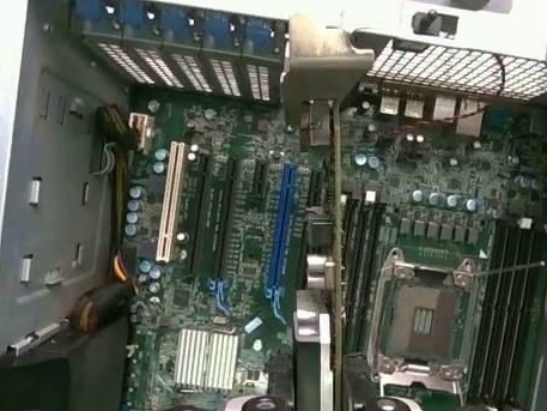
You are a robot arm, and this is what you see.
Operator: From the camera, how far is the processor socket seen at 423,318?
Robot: Approximately 35.1 cm.
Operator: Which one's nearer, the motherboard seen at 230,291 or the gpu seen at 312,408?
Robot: The gpu.
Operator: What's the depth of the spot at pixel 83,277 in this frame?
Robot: Approximately 30.8 cm.
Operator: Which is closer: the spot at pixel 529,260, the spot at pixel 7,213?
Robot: The spot at pixel 7,213.
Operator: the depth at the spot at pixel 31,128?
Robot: Approximately 22.4 cm.
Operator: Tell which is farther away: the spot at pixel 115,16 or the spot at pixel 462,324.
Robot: The spot at pixel 462,324.
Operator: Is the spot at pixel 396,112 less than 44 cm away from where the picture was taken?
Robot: Yes.
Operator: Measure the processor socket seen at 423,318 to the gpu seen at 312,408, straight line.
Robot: Approximately 23.9 cm.
